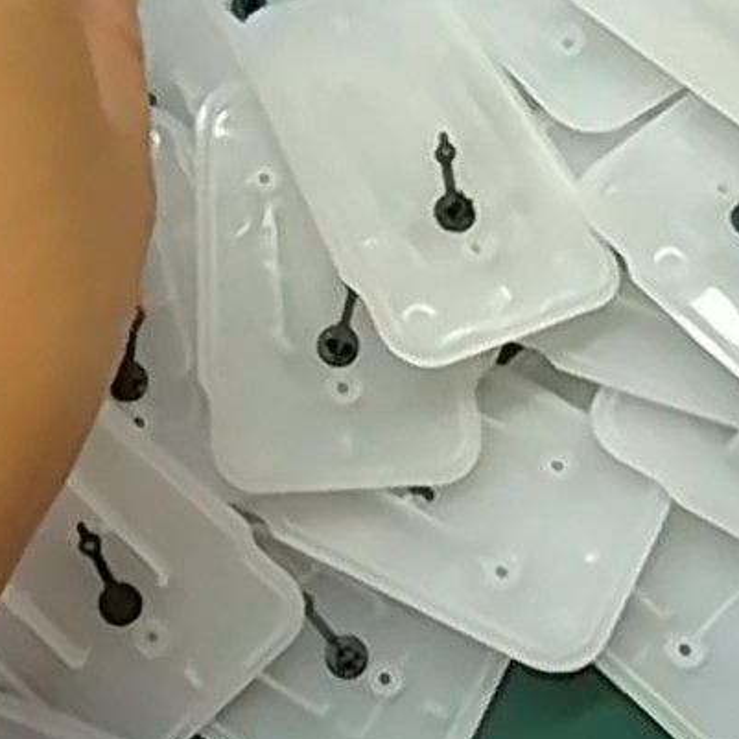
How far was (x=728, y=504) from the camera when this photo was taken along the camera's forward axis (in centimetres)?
23.9

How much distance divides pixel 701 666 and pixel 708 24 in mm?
103

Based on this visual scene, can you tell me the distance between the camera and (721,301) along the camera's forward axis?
23.3cm

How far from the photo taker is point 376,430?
0.23 metres

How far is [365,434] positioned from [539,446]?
3.0cm

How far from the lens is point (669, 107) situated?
0.24 metres

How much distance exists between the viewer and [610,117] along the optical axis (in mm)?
246

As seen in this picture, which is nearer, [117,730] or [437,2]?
[117,730]

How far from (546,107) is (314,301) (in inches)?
2.08

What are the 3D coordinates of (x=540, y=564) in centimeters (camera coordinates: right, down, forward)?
(2.6, 3.0, 23.6)

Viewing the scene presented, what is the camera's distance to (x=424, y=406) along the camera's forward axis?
0.775 ft

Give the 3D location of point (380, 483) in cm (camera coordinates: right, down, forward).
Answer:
(0.2, 1.8, 23.4)

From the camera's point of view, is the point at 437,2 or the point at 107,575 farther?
the point at 437,2

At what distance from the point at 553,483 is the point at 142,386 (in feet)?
0.22

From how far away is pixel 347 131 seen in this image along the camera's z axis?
0.774 ft

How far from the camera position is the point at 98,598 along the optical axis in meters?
0.23

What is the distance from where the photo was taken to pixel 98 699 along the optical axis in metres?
0.23

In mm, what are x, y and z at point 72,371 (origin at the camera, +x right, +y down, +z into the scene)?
(-33, 0, 162)

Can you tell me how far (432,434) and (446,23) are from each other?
0.07 metres

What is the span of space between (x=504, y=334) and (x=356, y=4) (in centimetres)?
6.5
